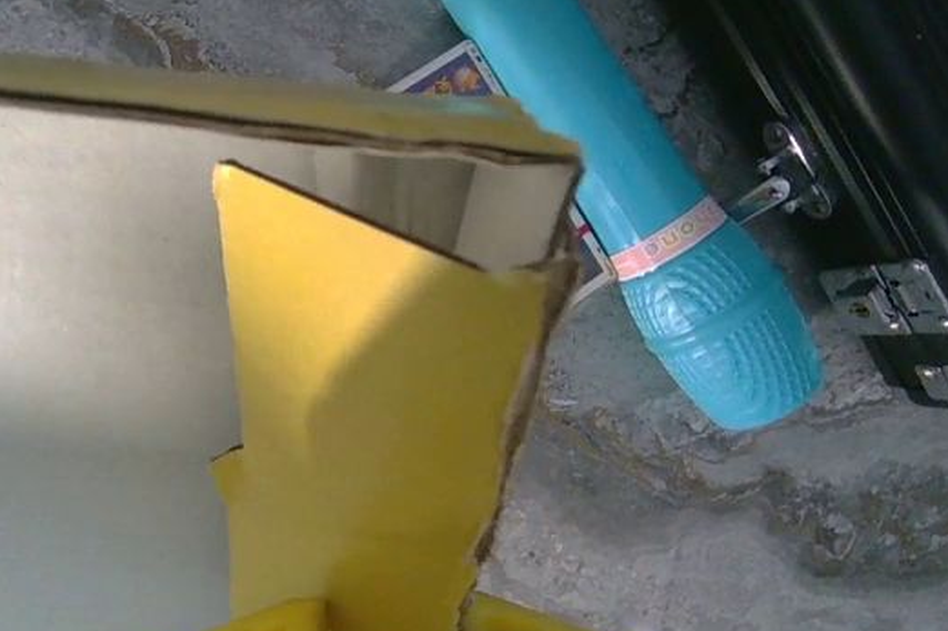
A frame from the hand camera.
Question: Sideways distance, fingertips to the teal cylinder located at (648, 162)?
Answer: right: 8.1 centimetres

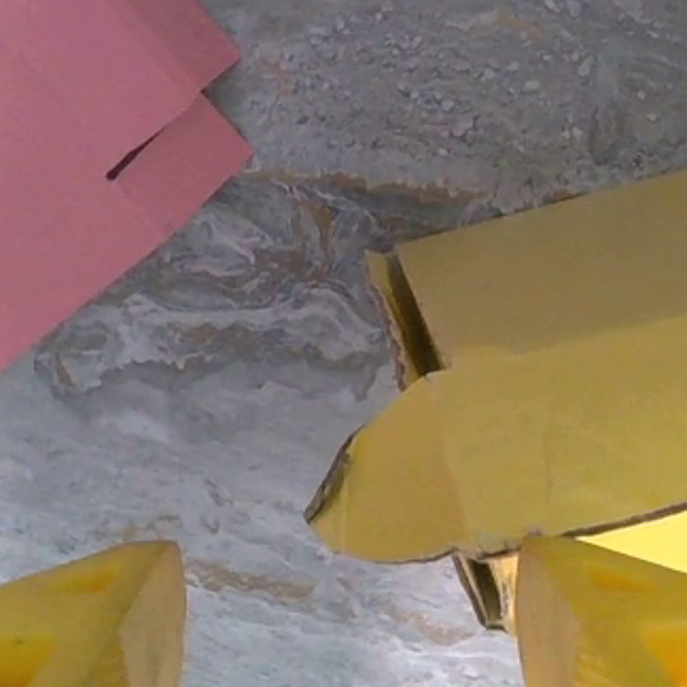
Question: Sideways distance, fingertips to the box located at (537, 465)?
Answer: right: 3.3 centimetres

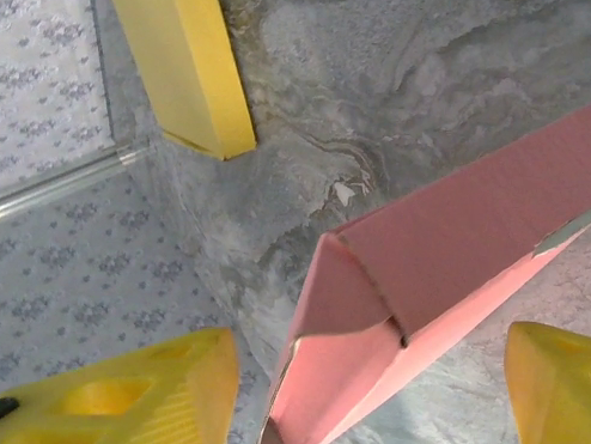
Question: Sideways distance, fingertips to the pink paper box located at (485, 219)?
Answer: right: 3.1 centimetres

